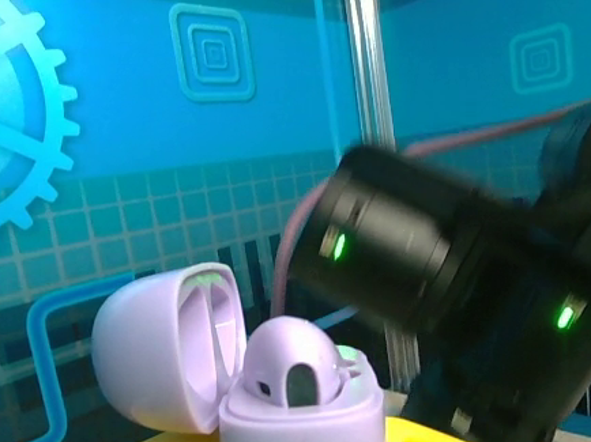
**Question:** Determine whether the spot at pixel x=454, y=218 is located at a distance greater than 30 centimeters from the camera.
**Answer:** no

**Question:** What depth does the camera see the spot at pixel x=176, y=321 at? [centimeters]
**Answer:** around 6.5 centimeters

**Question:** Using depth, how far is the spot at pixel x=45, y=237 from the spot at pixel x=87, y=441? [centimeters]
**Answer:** around 21.6 centimeters

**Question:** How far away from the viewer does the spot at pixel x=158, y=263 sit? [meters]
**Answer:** around 0.607 meters

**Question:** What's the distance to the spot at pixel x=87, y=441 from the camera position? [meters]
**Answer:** around 0.540 meters

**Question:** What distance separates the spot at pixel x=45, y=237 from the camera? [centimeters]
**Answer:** around 52.4 centimeters

